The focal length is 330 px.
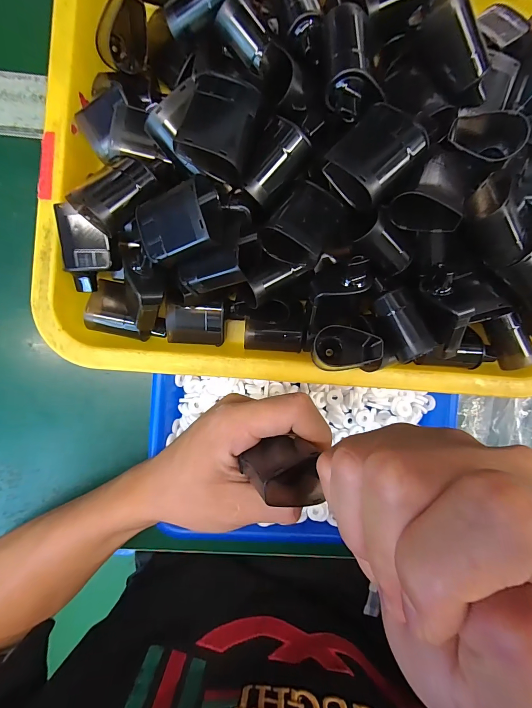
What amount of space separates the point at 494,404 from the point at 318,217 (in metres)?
0.231

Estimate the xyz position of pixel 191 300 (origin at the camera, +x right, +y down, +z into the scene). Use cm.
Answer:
(-4.9, -3.5, 21.4)

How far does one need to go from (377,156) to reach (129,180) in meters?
0.133

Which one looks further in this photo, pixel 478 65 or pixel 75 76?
pixel 75 76

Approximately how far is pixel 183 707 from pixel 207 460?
0.179 meters

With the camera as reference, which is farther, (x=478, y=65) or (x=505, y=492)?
(x=478, y=65)

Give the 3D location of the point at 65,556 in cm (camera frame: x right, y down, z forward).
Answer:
(-12.8, 12.9, 20.8)

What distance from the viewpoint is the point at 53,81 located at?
0.709 ft

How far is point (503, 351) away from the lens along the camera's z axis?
0.776 ft

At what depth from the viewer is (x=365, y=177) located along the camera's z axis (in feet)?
0.538

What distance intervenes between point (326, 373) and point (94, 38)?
0.283 meters

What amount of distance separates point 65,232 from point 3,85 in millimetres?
182

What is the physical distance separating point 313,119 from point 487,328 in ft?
0.608

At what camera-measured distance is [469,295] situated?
0.223 meters

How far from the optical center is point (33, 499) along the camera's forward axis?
0.919 ft

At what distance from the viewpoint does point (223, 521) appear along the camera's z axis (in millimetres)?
173

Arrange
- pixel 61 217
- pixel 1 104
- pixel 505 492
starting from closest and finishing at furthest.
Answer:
pixel 505 492, pixel 61 217, pixel 1 104

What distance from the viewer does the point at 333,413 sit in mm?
278

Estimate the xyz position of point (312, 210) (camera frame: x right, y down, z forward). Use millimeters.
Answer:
(26, -79, 181)

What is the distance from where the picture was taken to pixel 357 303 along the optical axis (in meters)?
0.217

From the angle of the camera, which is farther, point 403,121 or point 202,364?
point 202,364

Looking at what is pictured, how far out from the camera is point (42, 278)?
217 millimetres

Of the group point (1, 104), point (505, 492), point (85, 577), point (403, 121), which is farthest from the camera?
point (1, 104)
